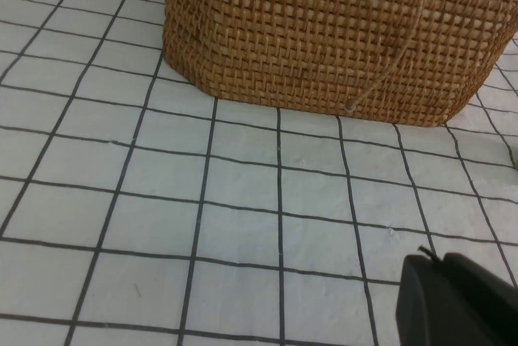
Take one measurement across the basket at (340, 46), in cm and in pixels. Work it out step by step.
Real span ≈ 25.4 cm
Edge pixels: (164, 59), (497, 59)
Span in the image = 497 - 164 = 333 px
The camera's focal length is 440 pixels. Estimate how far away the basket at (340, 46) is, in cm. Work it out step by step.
Distance from the camera = focal length * real span / span in the image = 440 * 25.4 / 333 = 33.6 cm
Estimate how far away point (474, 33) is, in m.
0.307
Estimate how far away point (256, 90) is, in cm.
32.9
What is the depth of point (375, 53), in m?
0.310
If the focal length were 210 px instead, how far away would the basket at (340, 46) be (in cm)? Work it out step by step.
Distance from the camera = focal length * real span / span in the image = 210 * 25.4 / 333 = 16.0 cm
